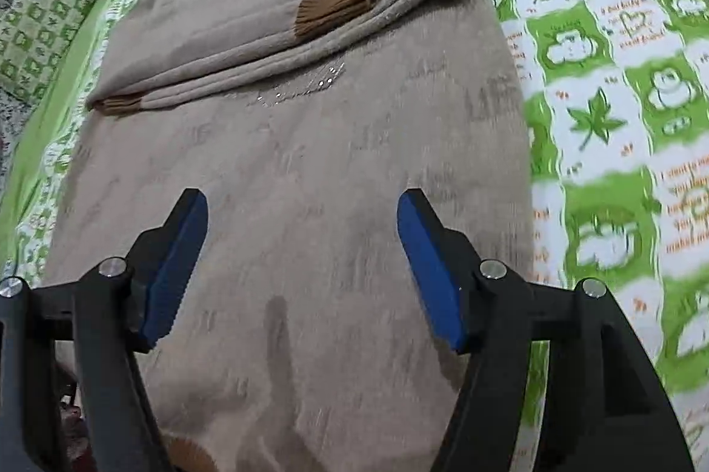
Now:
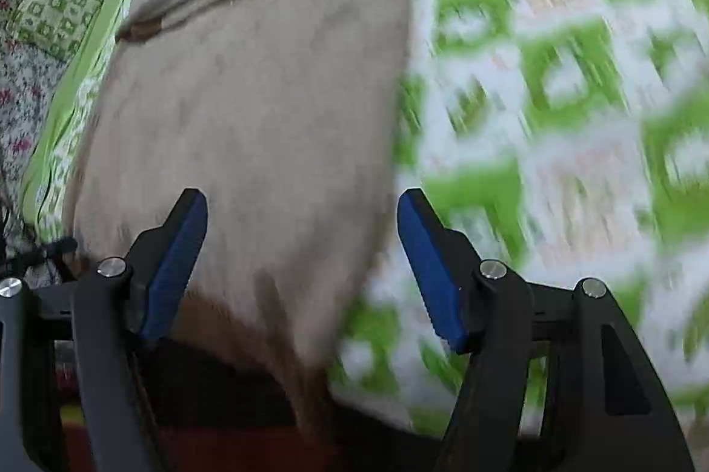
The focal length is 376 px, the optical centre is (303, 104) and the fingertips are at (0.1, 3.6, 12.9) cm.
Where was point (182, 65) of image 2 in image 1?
[172, 163]
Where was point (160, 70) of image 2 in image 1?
[144, 162]
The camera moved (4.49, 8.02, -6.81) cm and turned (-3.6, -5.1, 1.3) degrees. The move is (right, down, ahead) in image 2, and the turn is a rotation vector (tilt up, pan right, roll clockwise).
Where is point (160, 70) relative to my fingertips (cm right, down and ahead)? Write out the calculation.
Same point in image 1: (144, 162)
Lens distortion: too large to triangulate
Depth by eye ≈ 34.4 cm
Right of the camera ≈ -13.7 cm
Down from the camera ≈ -3.2 cm
Offset = (right, down, depth) − fingertips = (-13.7, -3.2, 34.4) − (0.1, 3.6, 12.9) = (-13.8, -6.8, 21.5) cm
Between the fingers? no
